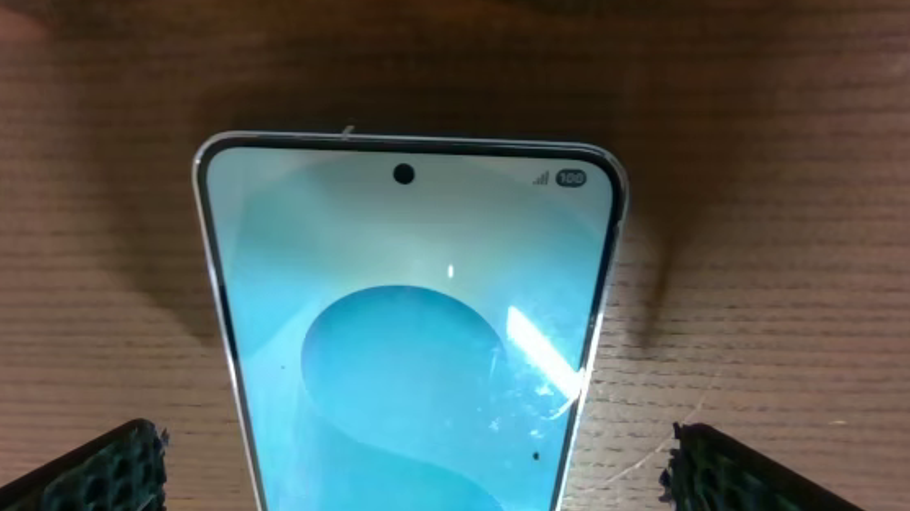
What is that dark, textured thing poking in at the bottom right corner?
A gripper finger
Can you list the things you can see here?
There is a phone with a lit blue screen, a brown wood-grain surface and two dark gripper fingers.
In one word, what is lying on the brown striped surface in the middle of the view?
Phone
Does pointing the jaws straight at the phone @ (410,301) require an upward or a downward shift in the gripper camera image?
up
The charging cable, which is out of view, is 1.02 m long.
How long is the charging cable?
1.02 m
